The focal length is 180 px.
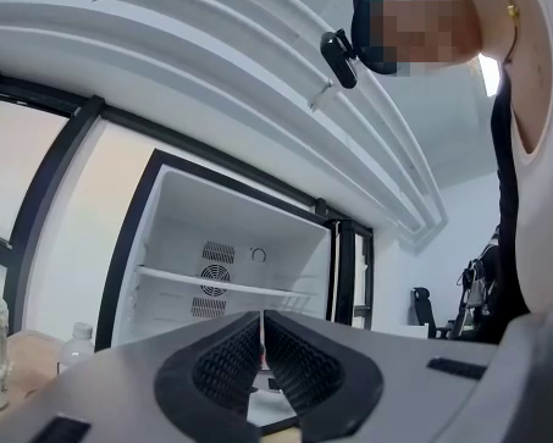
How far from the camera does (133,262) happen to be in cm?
19.6

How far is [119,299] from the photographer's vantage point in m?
0.17

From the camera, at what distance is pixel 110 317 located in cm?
16.1

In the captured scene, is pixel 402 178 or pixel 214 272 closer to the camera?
pixel 214 272

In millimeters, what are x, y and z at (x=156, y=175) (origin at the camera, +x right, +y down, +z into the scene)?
(-174, -68, 230)

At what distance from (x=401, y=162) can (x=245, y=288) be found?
1.57 meters

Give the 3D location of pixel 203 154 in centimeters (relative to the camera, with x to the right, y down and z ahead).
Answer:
(-43.4, -40.5, 100.5)

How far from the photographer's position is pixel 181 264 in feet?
1.33

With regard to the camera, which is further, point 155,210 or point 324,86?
point 324,86

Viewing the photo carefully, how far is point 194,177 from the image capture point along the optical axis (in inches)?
10.37

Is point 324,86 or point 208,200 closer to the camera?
point 208,200

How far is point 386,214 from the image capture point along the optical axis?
1747 mm

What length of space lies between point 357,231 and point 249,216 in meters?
1.71

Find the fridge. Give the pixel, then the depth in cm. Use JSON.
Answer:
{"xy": [228, 266], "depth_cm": 47.6}

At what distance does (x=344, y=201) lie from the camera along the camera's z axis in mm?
1537

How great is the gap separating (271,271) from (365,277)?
166.4 centimetres

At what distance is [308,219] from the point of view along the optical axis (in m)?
0.40

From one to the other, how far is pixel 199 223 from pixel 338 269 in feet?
1.11
